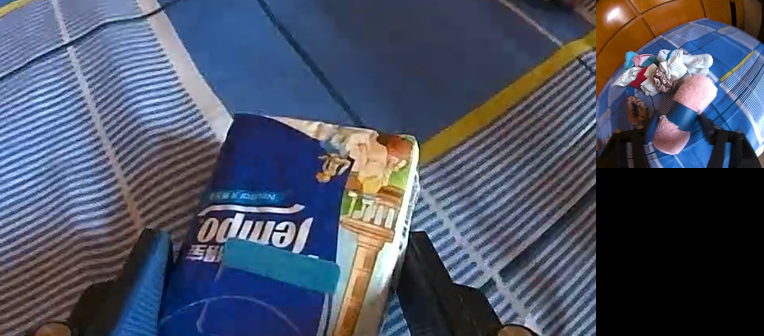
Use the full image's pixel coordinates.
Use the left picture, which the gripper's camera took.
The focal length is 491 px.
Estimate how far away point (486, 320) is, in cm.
7.8
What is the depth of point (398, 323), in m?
0.12
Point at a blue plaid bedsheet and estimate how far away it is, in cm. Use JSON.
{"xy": [32, 1], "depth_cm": 20.5}
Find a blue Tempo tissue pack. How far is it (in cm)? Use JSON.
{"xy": [286, 265], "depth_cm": 9.8}
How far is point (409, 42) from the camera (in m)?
0.19
